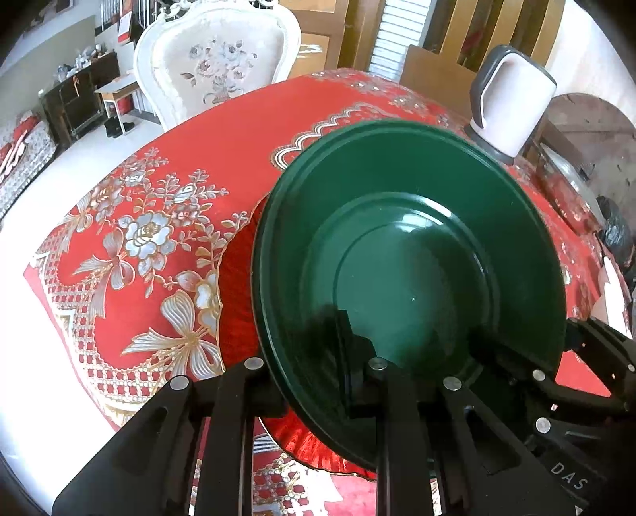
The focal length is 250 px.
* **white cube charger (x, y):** Not in view
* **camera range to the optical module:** Not visible
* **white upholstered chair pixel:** (214, 63)
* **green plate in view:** True
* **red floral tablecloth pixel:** (138, 237)
